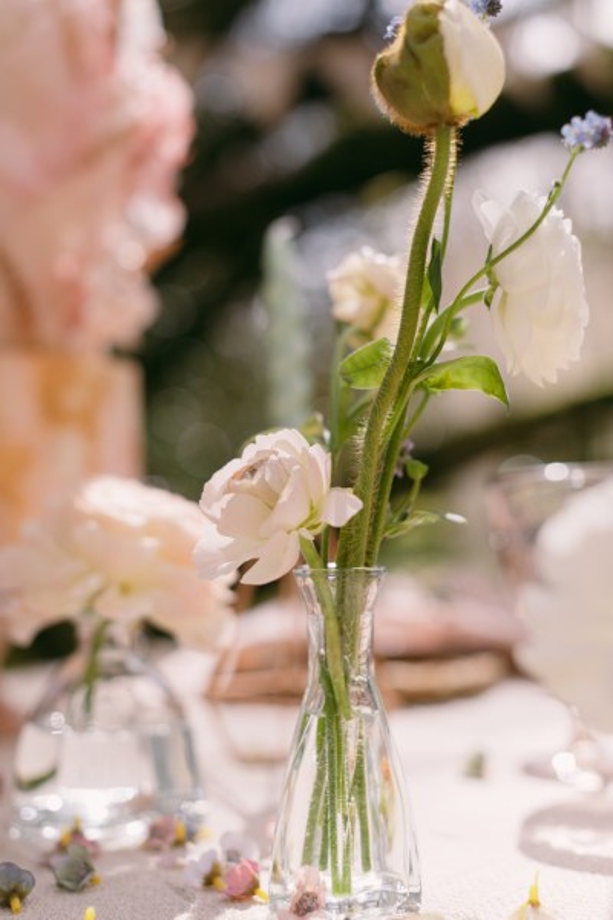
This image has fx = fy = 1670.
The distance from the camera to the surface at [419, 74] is 0.590 m.
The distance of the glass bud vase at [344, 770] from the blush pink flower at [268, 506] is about 0.103 m.
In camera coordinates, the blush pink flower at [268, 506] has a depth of 0.595 m.
